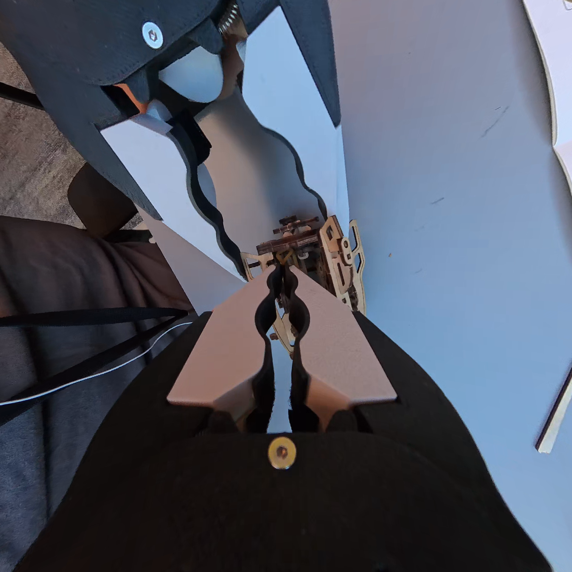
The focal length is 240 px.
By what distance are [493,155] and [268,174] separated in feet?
0.496

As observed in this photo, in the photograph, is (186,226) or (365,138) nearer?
(186,226)

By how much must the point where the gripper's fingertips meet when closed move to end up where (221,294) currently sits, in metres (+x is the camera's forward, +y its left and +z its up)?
(0.086, 0.062, -0.022)

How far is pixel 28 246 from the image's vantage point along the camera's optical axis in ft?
0.749

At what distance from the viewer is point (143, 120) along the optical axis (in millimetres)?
95

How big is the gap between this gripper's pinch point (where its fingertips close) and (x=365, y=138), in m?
0.108

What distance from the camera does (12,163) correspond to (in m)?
1.205

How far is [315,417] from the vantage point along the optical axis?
22.9 centimetres

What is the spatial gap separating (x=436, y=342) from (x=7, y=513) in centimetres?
33.3

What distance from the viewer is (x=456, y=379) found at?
0.203 m

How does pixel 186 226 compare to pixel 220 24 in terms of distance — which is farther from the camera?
pixel 186 226

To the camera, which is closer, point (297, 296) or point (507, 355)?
point (297, 296)

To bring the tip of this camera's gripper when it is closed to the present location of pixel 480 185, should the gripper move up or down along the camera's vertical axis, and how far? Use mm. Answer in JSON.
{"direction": "up", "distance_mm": 53}

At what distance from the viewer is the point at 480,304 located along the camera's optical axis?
181 millimetres

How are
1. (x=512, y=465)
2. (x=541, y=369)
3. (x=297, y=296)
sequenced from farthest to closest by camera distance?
(x=512, y=465) → (x=541, y=369) → (x=297, y=296)

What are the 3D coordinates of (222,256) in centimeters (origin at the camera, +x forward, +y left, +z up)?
(13.6, 3.6, 1.7)

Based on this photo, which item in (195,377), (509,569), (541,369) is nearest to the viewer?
(509,569)

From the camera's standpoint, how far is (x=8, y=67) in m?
1.046

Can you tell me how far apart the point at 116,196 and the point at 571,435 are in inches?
22.59

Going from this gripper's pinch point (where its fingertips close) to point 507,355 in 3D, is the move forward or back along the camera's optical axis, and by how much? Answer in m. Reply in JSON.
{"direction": "forward", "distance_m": 0.033}

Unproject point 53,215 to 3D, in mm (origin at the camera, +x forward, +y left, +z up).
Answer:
(1244, 1205, 367)

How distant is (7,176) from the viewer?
1.243 m

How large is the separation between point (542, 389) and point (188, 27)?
302 mm

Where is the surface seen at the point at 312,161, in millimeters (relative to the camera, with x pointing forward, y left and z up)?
(106, -11, 55)

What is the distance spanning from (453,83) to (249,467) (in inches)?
8.57

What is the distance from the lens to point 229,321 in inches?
3.56

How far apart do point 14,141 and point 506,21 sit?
184.6 cm
